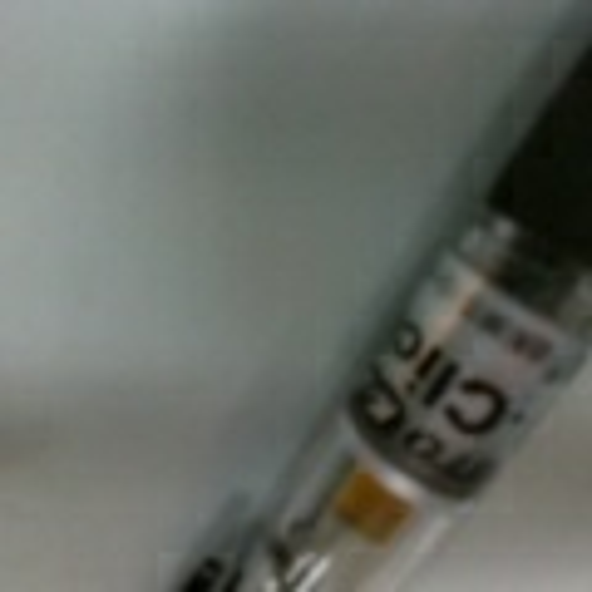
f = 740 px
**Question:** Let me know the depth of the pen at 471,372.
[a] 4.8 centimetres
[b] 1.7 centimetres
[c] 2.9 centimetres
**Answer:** a

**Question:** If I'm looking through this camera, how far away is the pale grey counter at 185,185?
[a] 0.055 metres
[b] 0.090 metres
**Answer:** a

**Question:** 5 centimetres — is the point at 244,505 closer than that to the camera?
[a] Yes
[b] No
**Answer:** b

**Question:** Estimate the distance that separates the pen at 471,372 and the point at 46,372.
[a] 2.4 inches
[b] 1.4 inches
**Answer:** b

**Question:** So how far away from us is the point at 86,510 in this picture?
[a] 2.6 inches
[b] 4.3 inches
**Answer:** a

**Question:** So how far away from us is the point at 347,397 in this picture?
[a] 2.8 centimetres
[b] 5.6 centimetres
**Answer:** b

